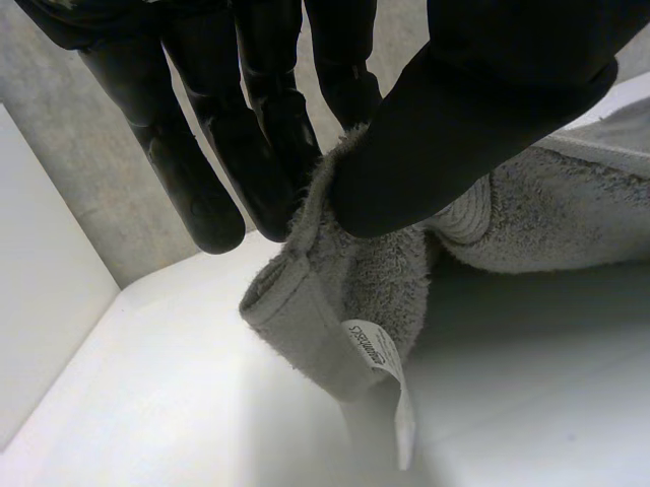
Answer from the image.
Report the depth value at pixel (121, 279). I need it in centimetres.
It's roughly 64 cm from the lens.
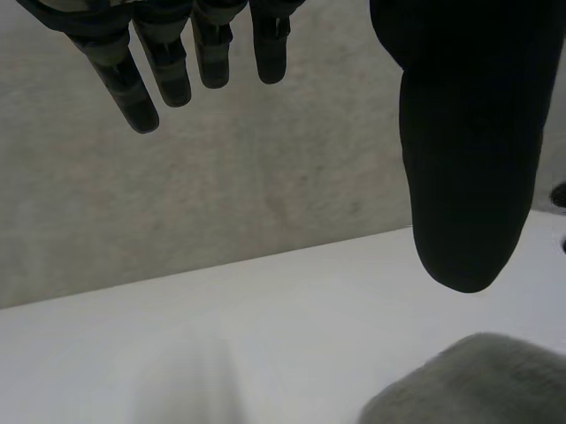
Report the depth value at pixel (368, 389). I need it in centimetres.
It's roughly 32 cm from the lens.
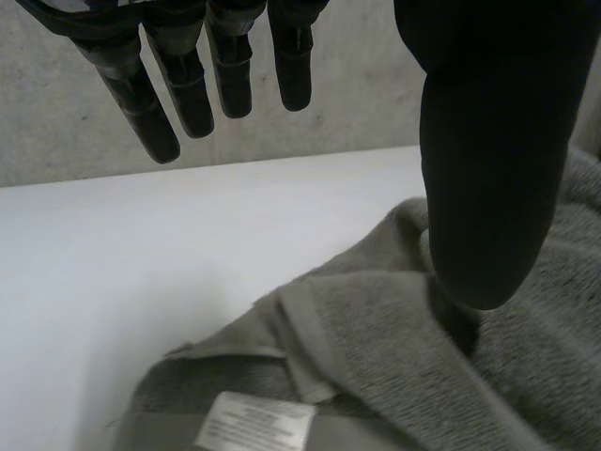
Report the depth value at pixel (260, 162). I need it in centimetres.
It's roughly 73 cm from the lens.
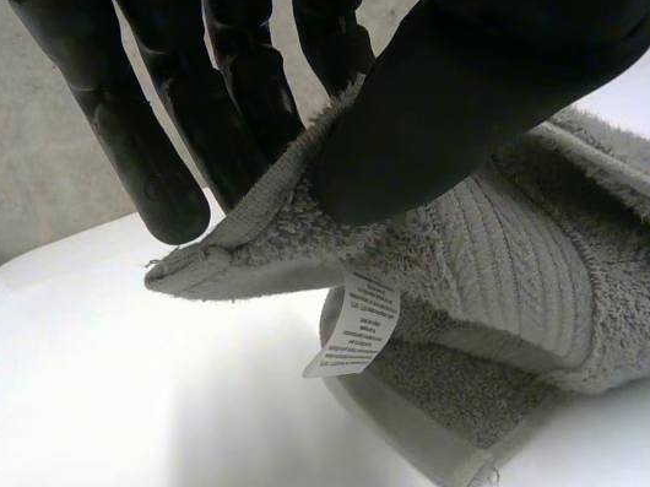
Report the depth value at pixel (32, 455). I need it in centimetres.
It's roughly 30 cm from the lens.
